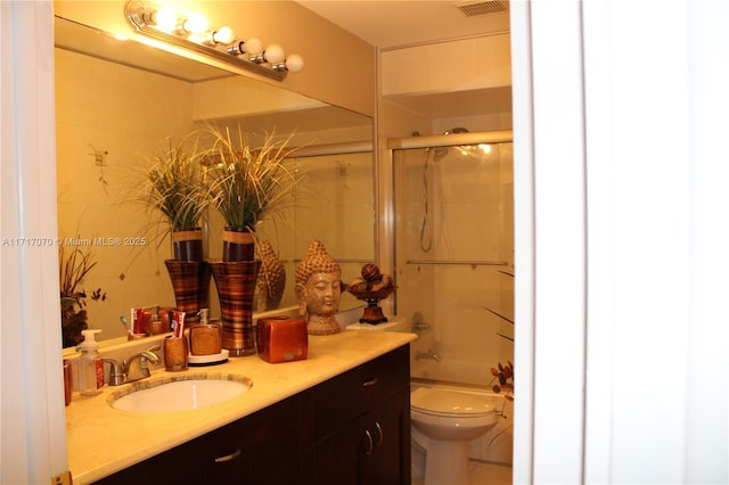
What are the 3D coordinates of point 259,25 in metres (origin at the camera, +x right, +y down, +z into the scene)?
(-0.44, -0.91, 2.43)

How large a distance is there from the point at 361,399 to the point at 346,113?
1.61m

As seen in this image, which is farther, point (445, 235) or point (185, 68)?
point (445, 235)

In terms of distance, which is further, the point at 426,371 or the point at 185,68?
the point at 426,371

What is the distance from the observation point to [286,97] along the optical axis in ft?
8.54

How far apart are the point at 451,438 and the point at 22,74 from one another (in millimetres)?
2596

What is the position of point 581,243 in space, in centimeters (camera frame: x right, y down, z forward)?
(15, 0, 41)

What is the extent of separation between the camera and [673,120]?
0.37 metres

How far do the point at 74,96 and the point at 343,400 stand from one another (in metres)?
1.27

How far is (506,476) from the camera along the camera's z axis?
318 cm

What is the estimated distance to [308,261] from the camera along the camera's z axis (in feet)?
8.21

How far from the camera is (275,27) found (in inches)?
99.7

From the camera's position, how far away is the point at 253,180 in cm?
202

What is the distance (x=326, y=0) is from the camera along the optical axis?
2686mm

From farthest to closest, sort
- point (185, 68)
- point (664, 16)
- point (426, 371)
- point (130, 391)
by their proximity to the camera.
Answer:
1. point (426, 371)
2. point (185, 68)
3. point (130, 391)
4. point (664, 16)

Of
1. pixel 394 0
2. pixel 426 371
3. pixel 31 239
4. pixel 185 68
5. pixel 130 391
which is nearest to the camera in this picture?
pixel 31 239

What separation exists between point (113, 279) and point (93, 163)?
360 mm

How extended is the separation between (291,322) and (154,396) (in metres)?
0.50

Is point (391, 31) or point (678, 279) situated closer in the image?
point (678, 279)

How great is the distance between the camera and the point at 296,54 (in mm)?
2688

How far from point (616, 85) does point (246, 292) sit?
1.75 meters

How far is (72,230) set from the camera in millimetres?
1680

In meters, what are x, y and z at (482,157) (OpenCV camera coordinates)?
(0.72, -0.52, 3.54)
